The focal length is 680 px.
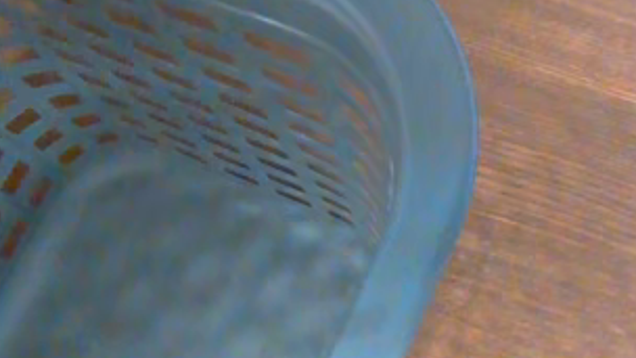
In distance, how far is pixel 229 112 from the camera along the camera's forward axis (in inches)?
12.54

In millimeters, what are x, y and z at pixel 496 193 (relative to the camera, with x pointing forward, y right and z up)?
(444, 120, -10)

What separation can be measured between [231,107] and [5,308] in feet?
0.826

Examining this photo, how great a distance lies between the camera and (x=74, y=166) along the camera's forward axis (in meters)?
0.485

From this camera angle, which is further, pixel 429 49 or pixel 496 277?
pixel 496 277

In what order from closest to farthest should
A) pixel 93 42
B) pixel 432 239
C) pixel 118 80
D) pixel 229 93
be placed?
pixel 432 239, pixel 229 93, pixel 93 42, pixel 118 80

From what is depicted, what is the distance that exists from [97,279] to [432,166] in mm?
358

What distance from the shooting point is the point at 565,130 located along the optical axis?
44.7cm

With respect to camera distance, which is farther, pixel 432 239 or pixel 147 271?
pixel 147 271

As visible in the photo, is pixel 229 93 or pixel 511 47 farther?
pixel 511 47

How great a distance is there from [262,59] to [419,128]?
0.090 meters

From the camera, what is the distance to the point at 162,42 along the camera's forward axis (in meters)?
0.271

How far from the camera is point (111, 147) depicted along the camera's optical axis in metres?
0.487

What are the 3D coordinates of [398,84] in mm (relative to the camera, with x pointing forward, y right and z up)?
(162, 20, 22)

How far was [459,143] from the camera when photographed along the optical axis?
15.5 cm

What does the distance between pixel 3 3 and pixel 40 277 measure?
0.198m

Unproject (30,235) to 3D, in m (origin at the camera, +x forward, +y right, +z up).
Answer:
(0.475, -0.188, -0.038)

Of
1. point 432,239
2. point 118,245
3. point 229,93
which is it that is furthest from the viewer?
point 118,245

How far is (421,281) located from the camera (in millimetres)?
147

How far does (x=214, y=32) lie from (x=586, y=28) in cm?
32.8

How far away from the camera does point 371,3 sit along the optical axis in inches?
6.73

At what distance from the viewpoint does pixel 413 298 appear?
14.6cm

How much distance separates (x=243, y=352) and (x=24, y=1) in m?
0.229
